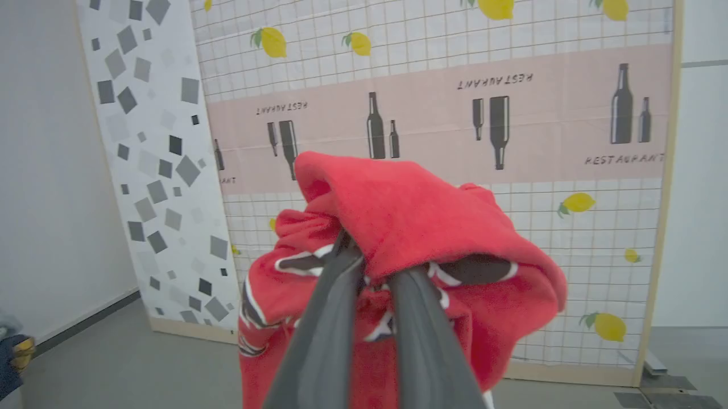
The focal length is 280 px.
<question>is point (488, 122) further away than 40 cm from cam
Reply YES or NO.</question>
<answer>YES</answer>
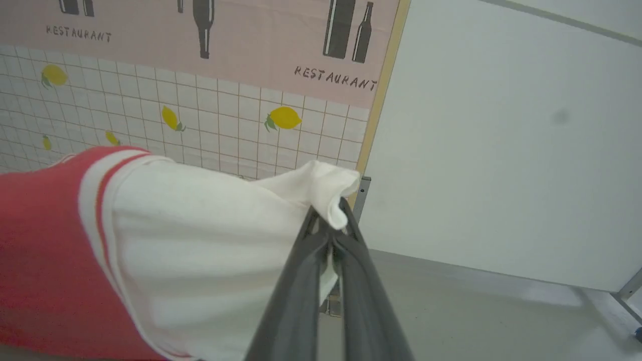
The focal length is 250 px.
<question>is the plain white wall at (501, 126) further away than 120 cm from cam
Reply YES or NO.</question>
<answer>NO</answer>
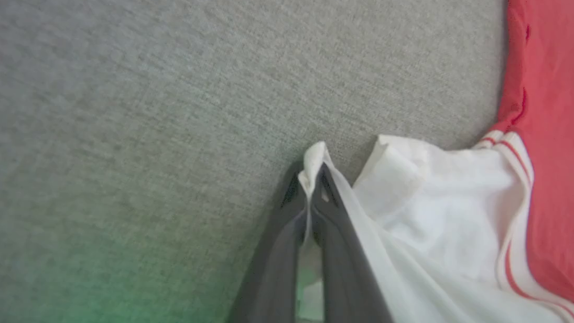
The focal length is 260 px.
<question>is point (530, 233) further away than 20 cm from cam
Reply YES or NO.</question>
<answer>NO</answer>
